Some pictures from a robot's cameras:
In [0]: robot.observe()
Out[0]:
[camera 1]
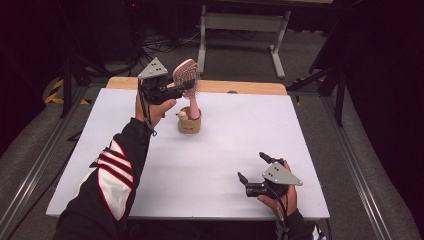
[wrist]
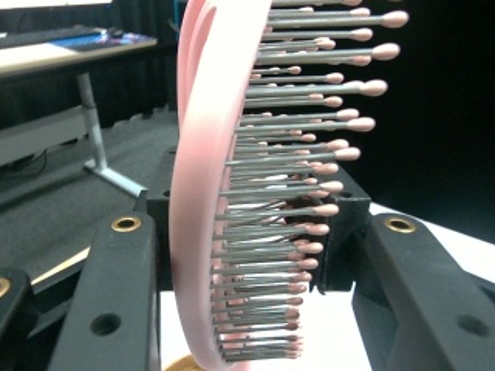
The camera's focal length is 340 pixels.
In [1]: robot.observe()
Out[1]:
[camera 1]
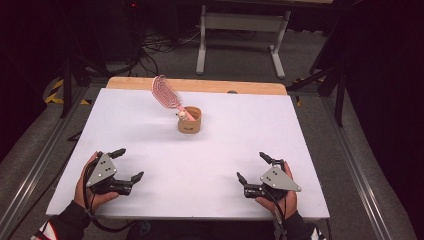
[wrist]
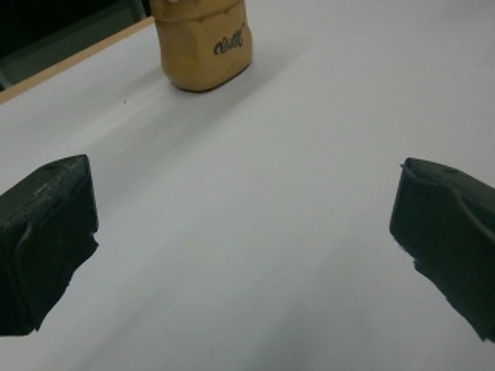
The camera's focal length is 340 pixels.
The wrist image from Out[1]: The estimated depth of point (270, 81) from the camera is 0.29 m.
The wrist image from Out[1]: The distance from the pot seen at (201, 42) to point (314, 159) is 0.13 m.
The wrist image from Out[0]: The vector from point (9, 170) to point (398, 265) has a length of 2.14 m.
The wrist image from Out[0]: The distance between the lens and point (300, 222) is 0.09 m.
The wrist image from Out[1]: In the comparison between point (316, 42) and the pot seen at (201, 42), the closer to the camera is the pot seen at (201, 42).
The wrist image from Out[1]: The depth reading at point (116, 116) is 0.28 m.
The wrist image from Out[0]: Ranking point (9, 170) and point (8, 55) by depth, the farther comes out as point (9, 170).
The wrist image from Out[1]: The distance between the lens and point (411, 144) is 0.21 m.
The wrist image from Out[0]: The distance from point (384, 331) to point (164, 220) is 0.06 m.
